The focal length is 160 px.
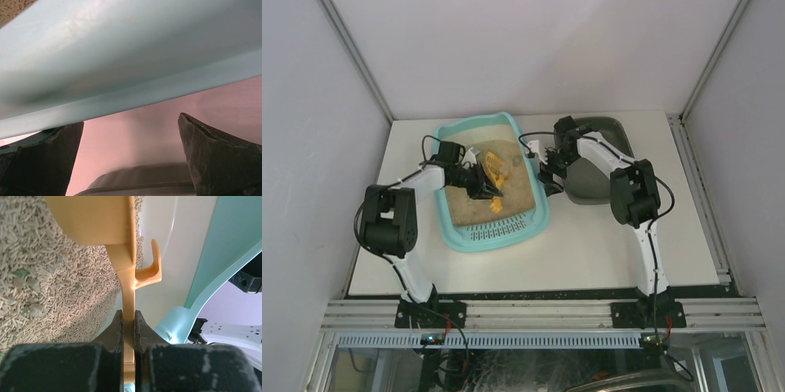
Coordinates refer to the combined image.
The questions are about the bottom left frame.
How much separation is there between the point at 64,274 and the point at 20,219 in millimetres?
57

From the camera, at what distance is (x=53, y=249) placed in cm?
12.4

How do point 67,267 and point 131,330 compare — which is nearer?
point 131,330

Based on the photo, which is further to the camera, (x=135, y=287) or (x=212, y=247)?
(x=212, y=247)

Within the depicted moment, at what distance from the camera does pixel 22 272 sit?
0.374ft

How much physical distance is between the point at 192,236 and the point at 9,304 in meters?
0.198

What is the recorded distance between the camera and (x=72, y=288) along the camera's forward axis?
0.162 metres

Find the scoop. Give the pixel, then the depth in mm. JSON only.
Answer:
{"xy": [98, 220], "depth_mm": 68}

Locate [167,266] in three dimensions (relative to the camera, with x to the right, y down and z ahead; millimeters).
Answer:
(55, -43, 246)

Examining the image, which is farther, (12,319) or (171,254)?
(171,254)

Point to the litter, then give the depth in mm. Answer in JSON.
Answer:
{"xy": [49, 277], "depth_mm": 134}

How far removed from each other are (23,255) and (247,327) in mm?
536

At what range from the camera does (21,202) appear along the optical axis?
9.4 cm

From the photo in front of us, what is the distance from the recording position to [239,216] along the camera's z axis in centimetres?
13.8

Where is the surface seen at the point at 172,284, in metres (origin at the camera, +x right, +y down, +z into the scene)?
(0.064, -0.016, 0.251)

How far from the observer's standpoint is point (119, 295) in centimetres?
26.1

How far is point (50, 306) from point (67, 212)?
105 mm

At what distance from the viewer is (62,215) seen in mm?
65

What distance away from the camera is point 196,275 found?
212 millimetres
